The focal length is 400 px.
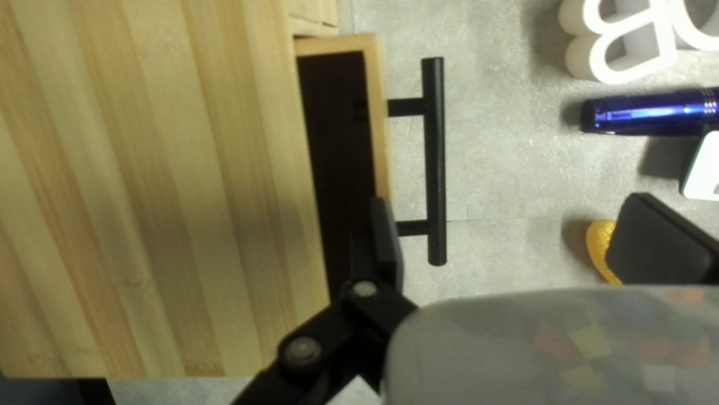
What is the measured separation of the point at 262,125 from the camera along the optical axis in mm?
160

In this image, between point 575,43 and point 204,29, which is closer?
point 204,29

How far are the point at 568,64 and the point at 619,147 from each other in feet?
0.259

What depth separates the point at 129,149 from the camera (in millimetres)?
169

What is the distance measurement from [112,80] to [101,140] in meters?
0.026

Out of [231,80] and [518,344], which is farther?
[231,80]

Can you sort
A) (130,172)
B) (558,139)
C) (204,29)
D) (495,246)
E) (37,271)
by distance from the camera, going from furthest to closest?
1. (495,246)
2. (558,139)
3. (37,271)
4. (130,172)
5. (204,29)

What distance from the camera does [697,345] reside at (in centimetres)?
7.0

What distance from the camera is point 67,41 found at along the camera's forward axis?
0.157 meters

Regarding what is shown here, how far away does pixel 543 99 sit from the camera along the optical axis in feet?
0.989

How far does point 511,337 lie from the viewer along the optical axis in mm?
73

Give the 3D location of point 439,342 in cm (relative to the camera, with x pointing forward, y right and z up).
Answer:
(7.4, 1.5, -2.5)

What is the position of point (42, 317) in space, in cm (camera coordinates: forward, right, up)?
(20.7, -16.2, -5.8)

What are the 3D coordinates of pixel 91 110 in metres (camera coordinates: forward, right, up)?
(0.165, -0.108, 0.039)

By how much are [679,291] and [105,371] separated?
253 millimetres

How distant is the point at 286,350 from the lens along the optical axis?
3.74 inches

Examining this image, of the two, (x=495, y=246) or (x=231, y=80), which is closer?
(x=231, y=80)

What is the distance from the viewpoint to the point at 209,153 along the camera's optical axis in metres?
0.167

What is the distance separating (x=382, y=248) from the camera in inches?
4.60

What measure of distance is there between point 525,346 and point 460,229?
0.917ft

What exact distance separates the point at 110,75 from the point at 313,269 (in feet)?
0.374

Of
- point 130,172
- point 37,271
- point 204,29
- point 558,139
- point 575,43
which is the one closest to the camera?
point 204,29
